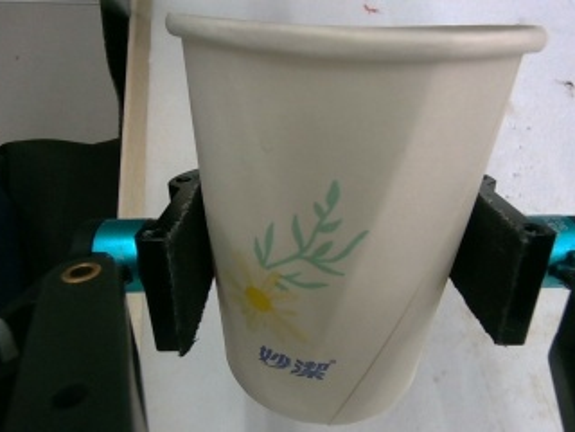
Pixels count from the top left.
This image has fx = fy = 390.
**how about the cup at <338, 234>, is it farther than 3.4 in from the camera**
no

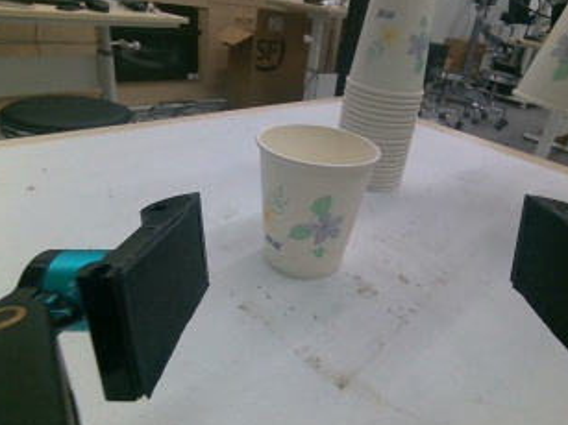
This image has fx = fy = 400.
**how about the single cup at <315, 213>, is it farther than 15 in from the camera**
no

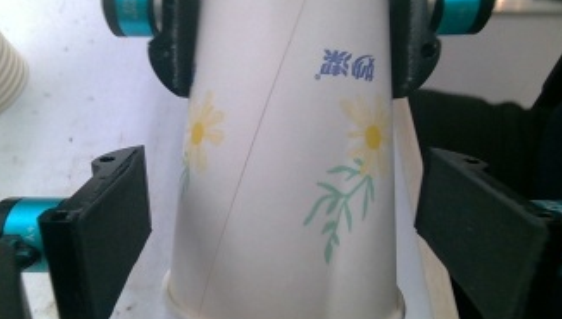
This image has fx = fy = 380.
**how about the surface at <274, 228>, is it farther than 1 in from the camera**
yes

